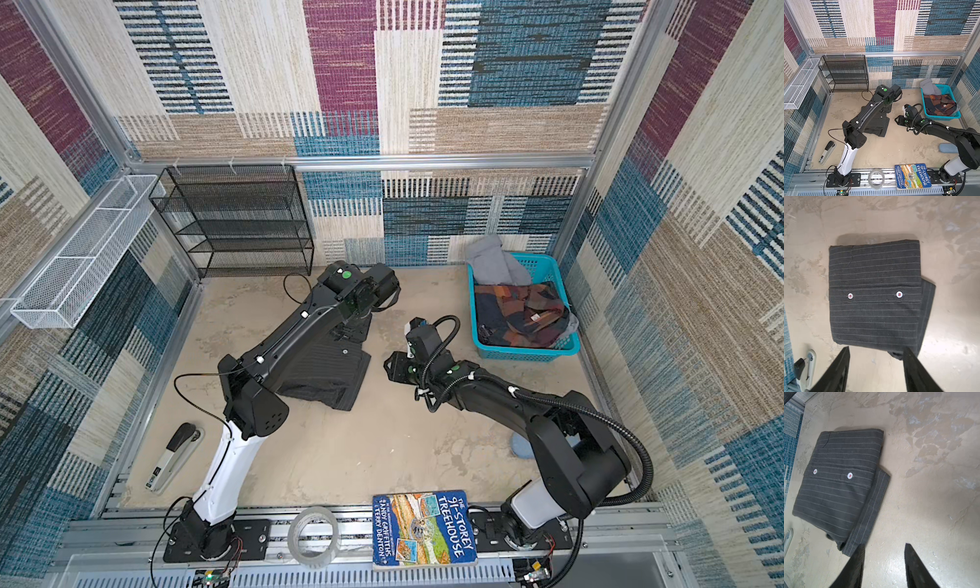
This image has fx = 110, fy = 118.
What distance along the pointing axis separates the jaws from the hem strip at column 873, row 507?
10.8 centimetres

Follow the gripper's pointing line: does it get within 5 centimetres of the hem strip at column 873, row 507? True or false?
true

